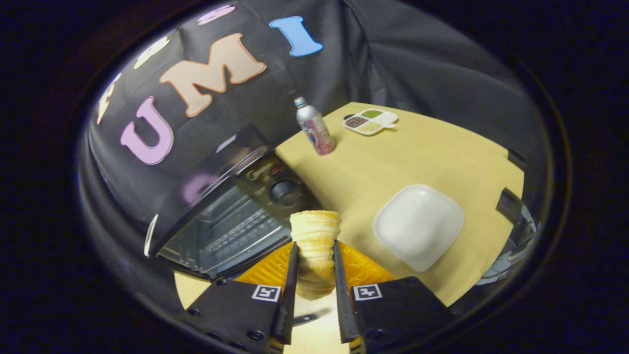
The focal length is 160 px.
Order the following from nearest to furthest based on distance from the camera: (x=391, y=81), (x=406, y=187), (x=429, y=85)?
(x=406, y=187) < (x=429, y=85) < (x=391, y=81)

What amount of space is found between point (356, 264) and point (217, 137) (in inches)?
27.07

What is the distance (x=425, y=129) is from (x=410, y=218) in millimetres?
323

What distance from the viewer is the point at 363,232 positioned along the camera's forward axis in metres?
0.263

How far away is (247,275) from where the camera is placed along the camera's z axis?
79mm

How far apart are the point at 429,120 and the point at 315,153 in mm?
396

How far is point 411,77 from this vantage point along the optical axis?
0.535m

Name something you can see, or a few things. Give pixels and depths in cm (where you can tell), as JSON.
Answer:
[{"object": "counter", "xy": [422, 157], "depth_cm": 31.6}, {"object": "bottle", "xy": [314, 127], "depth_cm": 39.7}, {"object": "pastry", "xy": [314, 250], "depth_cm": 11.8}, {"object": "toaster oven", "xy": [231, 216]}, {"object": "white plate", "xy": [418, 226], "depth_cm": 22.2}, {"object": "divided dish", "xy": [370, 121], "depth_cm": 47.6}]

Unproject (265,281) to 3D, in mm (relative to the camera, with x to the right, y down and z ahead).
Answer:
(-32, 66, 74)

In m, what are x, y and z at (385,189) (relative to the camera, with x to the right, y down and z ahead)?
(0.135, 0.014, 0.305)

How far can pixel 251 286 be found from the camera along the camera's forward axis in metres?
0.061

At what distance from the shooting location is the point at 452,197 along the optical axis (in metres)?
0.226

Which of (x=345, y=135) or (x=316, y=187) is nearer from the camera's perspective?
(x=316, y=187)

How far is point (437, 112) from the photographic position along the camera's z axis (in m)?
0.578

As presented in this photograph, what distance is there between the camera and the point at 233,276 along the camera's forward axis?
24.8 centimetres

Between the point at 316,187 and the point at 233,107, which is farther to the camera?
the point at 233,107

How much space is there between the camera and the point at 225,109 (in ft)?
1.615

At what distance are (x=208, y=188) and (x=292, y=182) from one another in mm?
104
